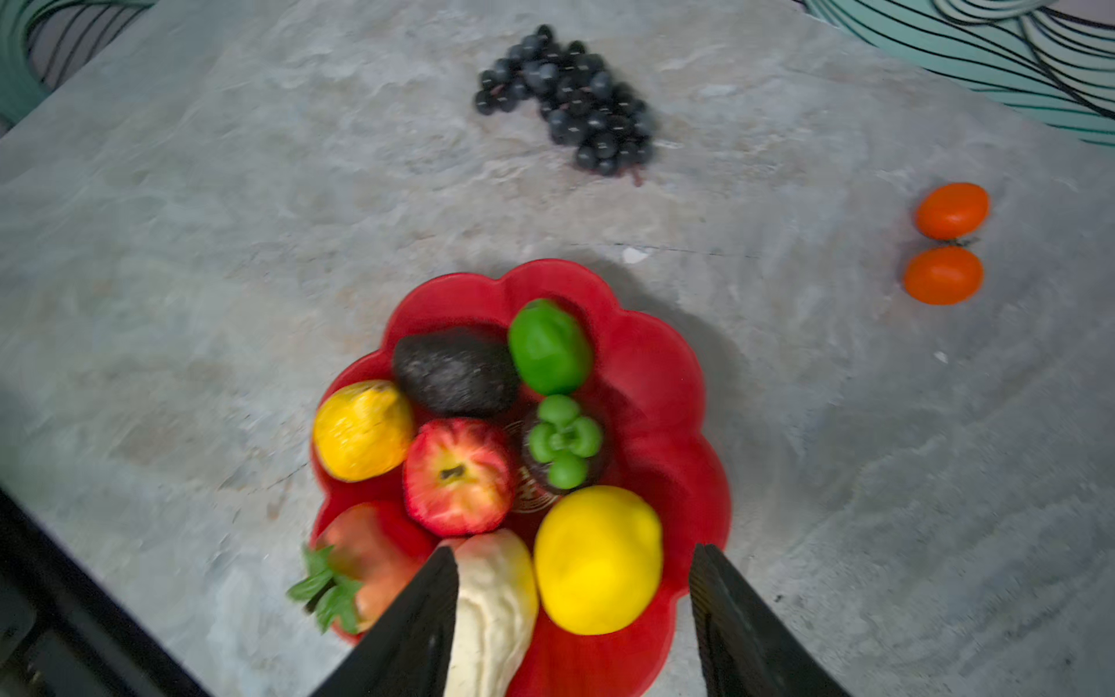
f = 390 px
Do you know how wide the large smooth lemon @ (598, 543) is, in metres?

0.071 m.

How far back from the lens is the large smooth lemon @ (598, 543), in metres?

0.202 m.

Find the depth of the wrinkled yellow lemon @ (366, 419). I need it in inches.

8.4 in.

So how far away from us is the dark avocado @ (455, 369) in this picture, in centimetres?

24.0 cm.

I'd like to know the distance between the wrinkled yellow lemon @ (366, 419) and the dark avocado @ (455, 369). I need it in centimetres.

5.4 cm.

